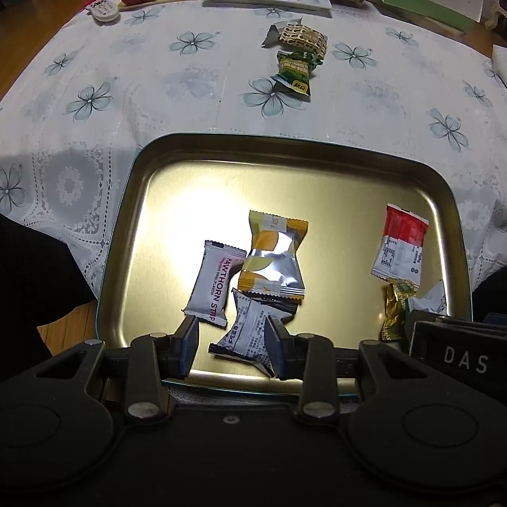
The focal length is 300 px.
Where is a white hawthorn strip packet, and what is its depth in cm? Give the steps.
Pixel: (213, 283)
Edges: (203, 322), (227, 245)
Size in pixels = sqrt((227 - 203)^2 + (322 - 245)^2) = 81 px
Physical size ≈ 6.4 cm
Depth = focal length * physical size / size in pixels = 300 * 6.4 / 81 = 23.7 cm
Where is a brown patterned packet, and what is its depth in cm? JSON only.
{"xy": [304, 38], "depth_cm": 33.4}
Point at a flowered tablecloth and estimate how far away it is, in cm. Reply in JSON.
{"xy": [134, 92], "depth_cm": 33.0}
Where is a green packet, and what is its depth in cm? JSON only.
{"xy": [295, 70], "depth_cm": 30.3}
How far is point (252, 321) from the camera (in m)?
0.207
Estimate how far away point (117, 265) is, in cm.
23.8
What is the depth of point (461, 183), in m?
0.273
